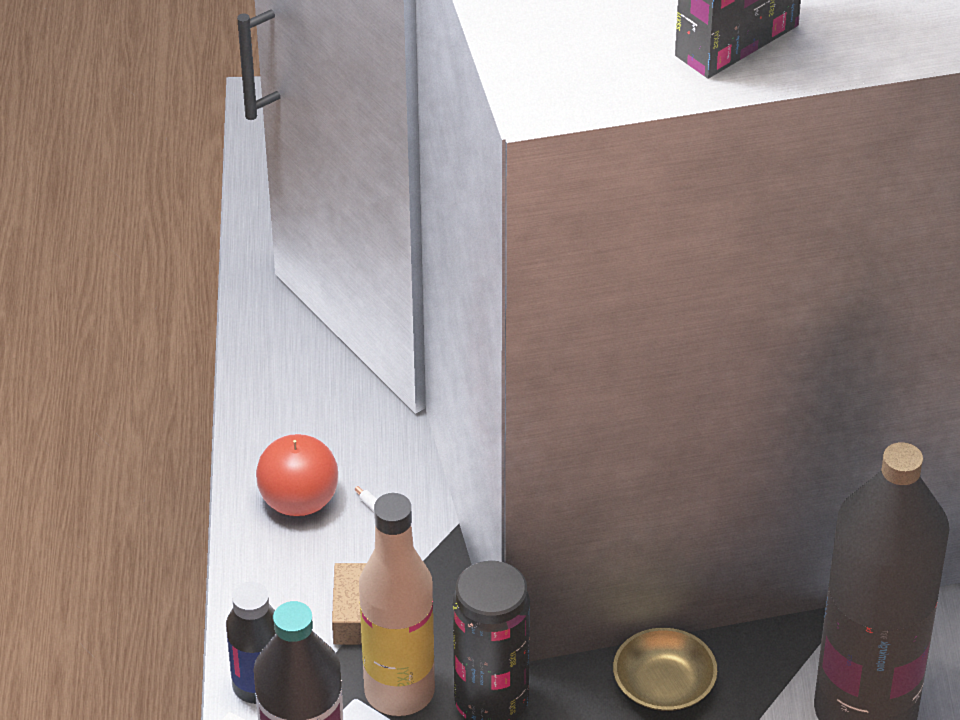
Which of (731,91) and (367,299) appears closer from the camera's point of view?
(731,91)

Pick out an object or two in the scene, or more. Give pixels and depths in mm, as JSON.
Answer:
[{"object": "bottle", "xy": [882, 595], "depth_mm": 2274}]

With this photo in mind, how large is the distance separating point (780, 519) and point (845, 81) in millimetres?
465

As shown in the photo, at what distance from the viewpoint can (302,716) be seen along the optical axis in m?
2.27

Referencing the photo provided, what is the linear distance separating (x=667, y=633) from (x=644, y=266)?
432mm

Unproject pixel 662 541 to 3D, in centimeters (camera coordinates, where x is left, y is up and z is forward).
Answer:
(-15.2, -15.1, 240.3)

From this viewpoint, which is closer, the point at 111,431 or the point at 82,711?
the point at 82,711

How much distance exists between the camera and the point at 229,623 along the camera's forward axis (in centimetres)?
239.7

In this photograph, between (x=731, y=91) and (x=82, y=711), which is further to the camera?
(x=82, y=711)

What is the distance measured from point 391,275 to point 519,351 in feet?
1.32

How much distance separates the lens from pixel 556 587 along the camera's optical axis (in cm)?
241.4

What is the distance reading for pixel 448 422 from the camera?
8.368ft

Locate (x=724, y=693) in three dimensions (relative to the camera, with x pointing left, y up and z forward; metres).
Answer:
(-0.207, -0.282, 2.451)

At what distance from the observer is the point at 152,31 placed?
176.82 inches

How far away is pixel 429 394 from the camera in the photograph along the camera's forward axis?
264.2 cm

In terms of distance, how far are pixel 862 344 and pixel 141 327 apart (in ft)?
6.27

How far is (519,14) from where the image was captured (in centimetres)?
215.1

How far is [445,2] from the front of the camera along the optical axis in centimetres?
219.7
